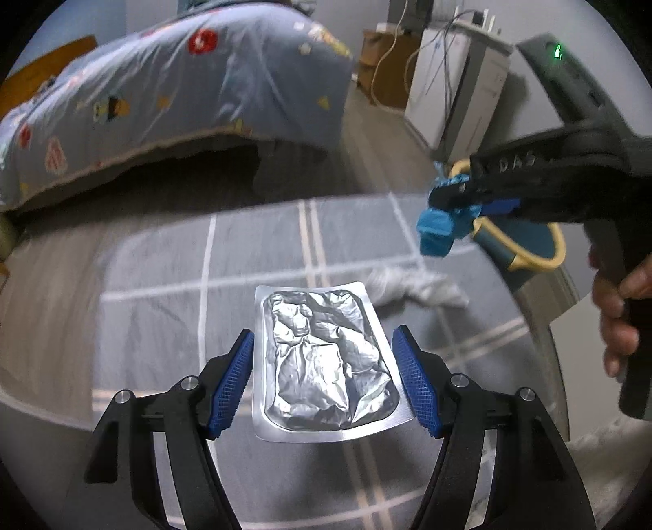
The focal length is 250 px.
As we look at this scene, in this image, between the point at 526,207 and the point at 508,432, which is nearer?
the point at 508,432

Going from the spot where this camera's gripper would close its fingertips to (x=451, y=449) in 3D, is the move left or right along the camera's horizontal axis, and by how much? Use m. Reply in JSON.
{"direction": "right", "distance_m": 0.031}

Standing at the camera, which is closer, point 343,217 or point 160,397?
point 160,397

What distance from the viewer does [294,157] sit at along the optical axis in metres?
0.632

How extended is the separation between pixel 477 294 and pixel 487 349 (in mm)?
70

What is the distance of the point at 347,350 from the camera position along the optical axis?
0.366ft

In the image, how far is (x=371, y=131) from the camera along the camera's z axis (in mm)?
1001

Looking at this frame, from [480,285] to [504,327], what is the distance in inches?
2.48

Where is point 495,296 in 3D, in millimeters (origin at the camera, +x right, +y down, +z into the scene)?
(213, 34, 262)

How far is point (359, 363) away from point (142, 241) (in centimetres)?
31.4

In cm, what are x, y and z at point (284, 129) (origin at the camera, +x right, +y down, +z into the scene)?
(-9.5, -31.6, 49.9)

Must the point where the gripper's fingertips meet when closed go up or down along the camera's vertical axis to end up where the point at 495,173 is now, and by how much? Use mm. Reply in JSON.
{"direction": "up", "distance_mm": 79}

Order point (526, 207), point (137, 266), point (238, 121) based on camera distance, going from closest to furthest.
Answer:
point (526, 207) → point (137, 266) → point (238, 121)

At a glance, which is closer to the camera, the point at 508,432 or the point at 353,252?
the point at 508,432

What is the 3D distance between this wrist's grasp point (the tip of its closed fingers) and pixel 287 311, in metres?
0.024

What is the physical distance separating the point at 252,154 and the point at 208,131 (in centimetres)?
32.3

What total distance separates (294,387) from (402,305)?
18.1cm

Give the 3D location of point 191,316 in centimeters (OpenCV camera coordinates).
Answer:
(-13.6, 4.8, 22.5)

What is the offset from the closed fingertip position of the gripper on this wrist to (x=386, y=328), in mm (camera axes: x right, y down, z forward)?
(59, 23, 105)

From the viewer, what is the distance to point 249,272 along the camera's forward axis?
260 mm

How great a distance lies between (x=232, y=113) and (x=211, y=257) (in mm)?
389

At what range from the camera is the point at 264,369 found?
10.6 centimetres

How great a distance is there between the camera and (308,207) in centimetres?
32.1

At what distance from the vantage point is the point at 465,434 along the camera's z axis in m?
0.047

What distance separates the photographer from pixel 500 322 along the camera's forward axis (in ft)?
0.793

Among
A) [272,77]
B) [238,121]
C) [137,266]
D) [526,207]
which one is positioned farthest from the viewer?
[238,121]

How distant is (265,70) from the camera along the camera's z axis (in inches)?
15.65
